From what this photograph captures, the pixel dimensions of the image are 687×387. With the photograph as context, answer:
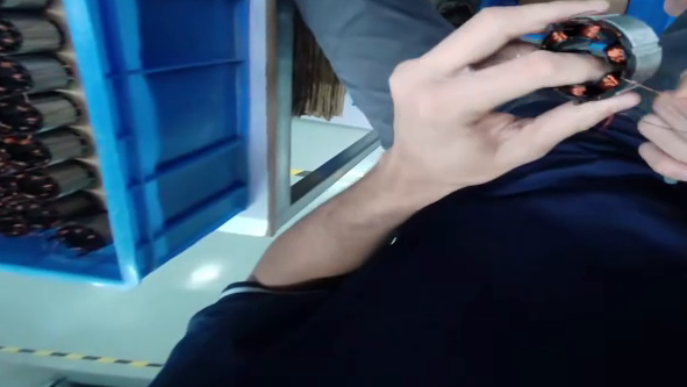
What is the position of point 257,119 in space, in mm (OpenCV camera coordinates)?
(-113, -133, 584)

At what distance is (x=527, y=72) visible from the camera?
126 mm

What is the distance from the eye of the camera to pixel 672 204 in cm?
25.2

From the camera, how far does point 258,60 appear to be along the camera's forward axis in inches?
20.16

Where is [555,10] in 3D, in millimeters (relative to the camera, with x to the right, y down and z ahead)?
(78, -98, 118)

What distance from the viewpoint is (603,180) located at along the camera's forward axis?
0.284 meters

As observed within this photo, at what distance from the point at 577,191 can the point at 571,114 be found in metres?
0.187

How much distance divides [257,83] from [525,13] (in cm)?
46.1

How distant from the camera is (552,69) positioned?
0.121 m

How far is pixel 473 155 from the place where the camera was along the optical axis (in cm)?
17.6

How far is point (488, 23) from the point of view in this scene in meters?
0.132

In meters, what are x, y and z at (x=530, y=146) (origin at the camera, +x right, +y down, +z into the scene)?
(0.083, -0.024, 0.164)

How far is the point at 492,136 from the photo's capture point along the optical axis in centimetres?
16.8

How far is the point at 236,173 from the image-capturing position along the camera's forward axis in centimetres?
65.4
